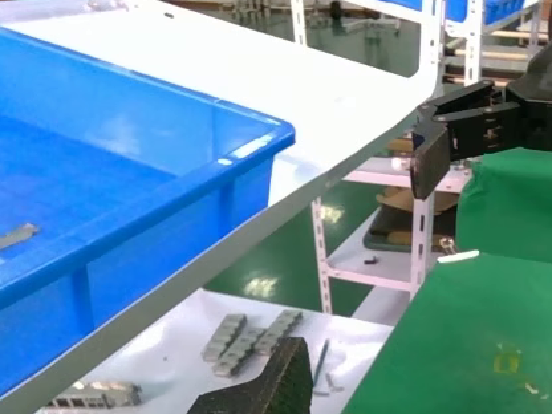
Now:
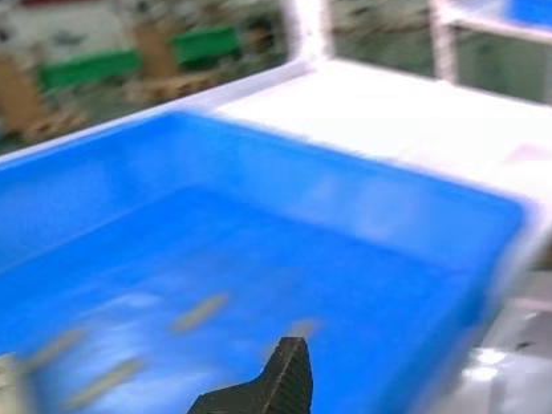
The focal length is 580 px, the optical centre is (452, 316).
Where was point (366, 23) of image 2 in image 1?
[252, 0]
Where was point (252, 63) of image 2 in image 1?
hidden
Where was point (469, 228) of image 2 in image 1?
[228, 145]
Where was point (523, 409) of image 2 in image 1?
[348, 369]
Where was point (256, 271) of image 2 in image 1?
out of view
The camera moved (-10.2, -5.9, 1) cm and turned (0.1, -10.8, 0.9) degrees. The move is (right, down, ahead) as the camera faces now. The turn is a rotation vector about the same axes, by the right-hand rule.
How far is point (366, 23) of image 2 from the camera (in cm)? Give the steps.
Match in image 1: (252, 0)
Lens distortion: small
Without the rotation = (252, 0) rotated by (-0.1, 10.8, -0.9) degrees = (364, 18)
Parallax in y = 18 - 23 = -5 px, too small to triangulate
Estimated depth ≈ 603.3 cm
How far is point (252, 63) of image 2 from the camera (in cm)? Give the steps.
Match in image 1: hidden, so can't triangulate
Estimated depth ≈ 370.8 cm
